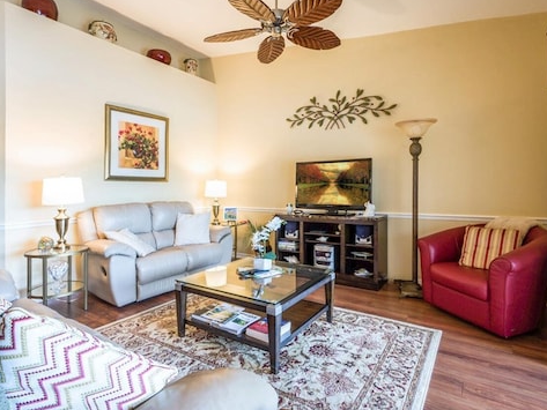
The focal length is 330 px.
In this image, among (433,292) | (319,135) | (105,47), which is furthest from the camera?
(319,135)

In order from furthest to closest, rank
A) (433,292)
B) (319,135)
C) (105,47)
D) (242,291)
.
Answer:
(319,135) → (105,47) → (433,292) → (242,291)

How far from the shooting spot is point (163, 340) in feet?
8.22

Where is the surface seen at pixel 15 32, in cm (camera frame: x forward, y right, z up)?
(297, -240, 161)

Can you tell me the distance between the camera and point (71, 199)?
302 cm

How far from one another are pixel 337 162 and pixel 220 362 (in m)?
2.79

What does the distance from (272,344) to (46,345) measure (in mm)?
1489

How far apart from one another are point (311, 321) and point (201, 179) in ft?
10.8

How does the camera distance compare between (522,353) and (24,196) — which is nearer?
(522,353)

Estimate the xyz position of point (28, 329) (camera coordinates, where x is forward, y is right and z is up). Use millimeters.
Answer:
(766, -570, -290)

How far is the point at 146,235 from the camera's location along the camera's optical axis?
153 inches

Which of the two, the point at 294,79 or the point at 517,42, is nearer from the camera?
the point at 517,42

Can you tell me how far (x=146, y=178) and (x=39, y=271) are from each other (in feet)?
5.16

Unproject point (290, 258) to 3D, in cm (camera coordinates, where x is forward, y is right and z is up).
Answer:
(442, 23, -70)

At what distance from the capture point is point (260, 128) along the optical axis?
498 centimetres

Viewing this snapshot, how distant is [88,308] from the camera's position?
3096 millimetres

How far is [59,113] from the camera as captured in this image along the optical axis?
337 cm

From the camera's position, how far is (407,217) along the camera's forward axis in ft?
13.4

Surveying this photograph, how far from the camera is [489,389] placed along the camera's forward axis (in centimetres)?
201

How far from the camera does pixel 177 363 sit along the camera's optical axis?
220 centimetres

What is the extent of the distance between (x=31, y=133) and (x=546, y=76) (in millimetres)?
5159

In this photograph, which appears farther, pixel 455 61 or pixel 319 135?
pixel 319 135

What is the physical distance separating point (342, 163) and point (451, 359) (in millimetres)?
2463
